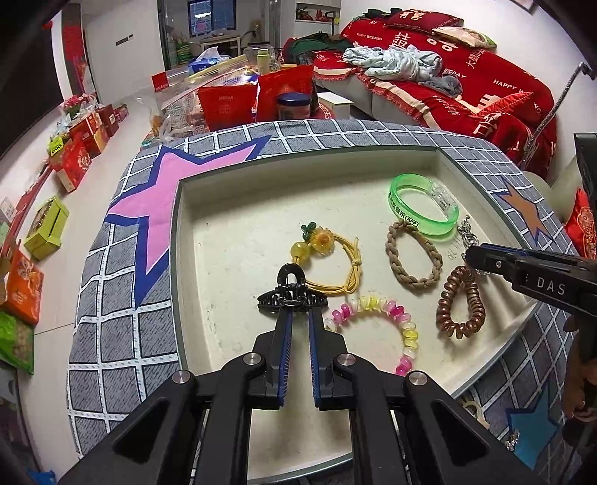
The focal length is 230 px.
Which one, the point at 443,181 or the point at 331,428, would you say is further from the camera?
the point at 443,181

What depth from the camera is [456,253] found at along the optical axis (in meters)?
0.174

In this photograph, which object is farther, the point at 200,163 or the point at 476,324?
the point at 200,163

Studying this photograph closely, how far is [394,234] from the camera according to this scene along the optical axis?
172mm

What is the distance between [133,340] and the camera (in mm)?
124

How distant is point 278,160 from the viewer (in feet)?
0.606

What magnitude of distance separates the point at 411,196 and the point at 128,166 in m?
0.364

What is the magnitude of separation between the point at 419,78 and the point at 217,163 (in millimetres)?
1484

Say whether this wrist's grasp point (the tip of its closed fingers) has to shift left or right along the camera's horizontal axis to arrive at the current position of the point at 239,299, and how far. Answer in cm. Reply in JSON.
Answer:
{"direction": "left", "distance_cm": 4.0}

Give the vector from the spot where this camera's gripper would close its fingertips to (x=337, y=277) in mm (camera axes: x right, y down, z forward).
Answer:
(25, -19, 27)

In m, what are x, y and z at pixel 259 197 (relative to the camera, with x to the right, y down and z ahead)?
(-0.037, -0.051, 0.195)

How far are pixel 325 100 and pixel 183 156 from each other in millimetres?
1502

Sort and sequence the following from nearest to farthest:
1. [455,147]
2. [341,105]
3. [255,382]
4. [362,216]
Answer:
1. [255,382]
2. [362,216]
3. [455,147]
4. [341,105]

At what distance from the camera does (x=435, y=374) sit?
118mm

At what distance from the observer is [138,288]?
147 millimetres

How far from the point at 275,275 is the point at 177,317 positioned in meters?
0.073

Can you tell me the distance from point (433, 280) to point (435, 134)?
332 millimetres

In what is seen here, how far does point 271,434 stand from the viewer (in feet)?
0.329

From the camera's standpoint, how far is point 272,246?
0.564 ft

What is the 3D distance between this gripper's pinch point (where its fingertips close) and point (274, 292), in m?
0.022

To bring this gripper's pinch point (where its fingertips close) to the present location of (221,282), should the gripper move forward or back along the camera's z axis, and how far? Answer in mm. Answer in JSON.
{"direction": "forward", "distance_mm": 23}

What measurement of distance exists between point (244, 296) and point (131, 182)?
22.1 cm

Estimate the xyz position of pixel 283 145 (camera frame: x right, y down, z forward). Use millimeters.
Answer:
(-22, -139, 267)

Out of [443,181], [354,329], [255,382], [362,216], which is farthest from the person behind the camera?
[443,181]

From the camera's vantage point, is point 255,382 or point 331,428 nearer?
point 255,382

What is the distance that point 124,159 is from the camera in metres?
1.284

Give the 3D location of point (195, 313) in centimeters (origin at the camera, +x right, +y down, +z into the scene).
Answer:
(-6.8, 3.7, 13.4)
